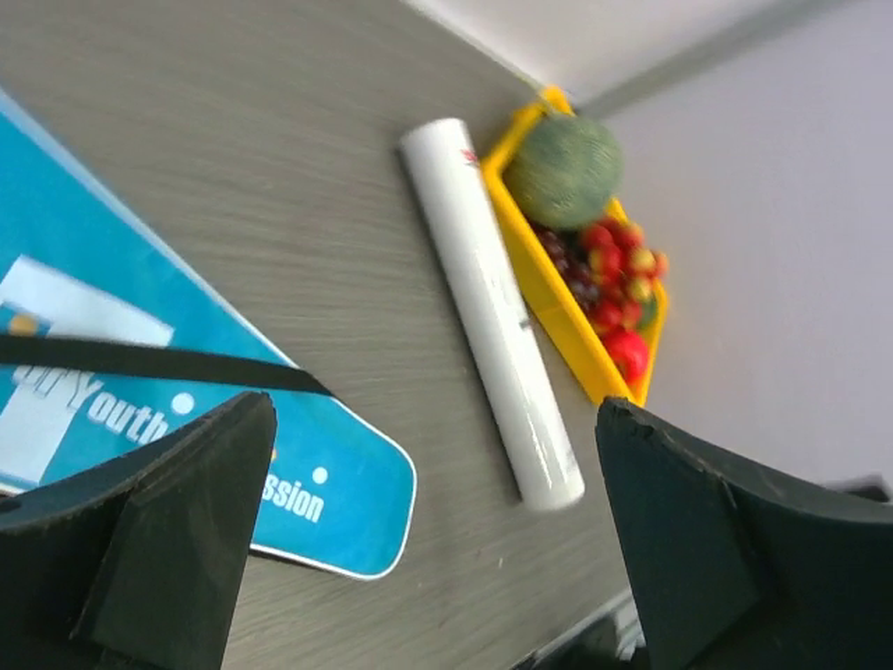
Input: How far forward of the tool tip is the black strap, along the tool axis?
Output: That'd be 0.089 meters.
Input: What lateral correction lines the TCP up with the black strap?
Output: Best guess: 0.197 meters left.
